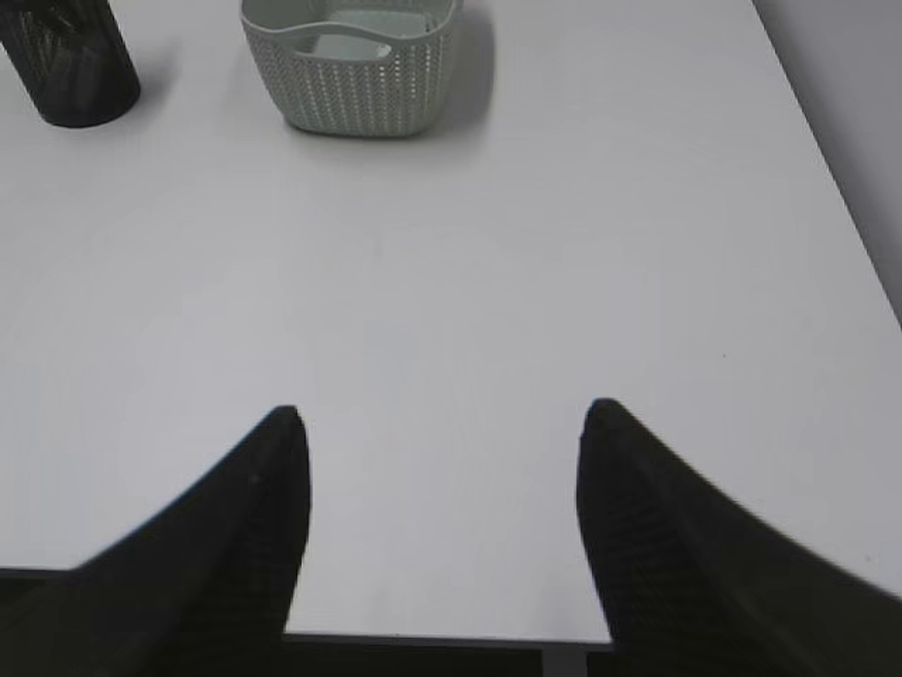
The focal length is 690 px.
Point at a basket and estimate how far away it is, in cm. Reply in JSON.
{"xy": [348, 66], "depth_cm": 45.9}
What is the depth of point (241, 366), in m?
0.390
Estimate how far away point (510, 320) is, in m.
0.412
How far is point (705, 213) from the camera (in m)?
0.469
